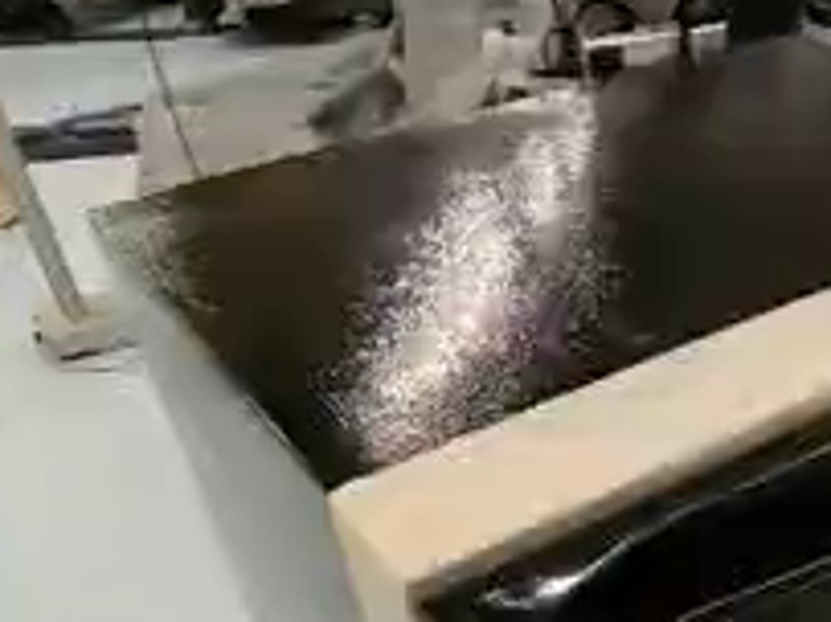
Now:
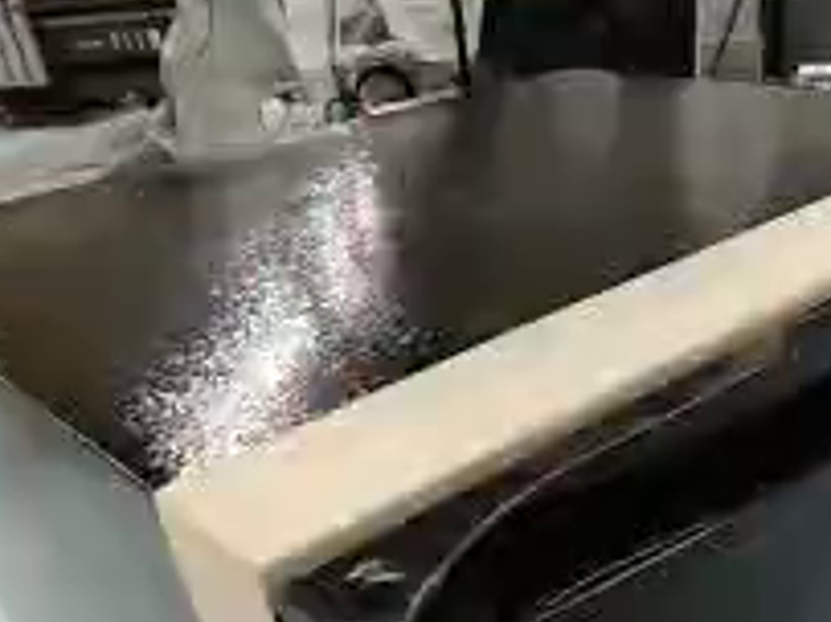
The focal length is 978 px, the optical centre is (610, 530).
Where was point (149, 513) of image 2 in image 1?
[323, 511]
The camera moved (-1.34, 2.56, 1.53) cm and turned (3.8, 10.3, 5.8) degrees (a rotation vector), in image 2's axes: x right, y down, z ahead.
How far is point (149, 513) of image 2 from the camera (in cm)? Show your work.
Match in image 1: (323, 511)
Lens distortion: small
Corrected for the turn = (323, 511) rotated by (-3.8, -10.3, -5.8) degrees = (121, 618)
Disparity in y = 618 - 513 = 105 px
Pixels from centre = 618 - 530 = 88 px
Depth = (focal length * move down - pixels from centre * move ahead) / disparity = (978 * 2.56 - 88 * 1.53) / 105 = (2503.68 - 134.64) / 105 = 2369.04 / 105 = 22.6 cm
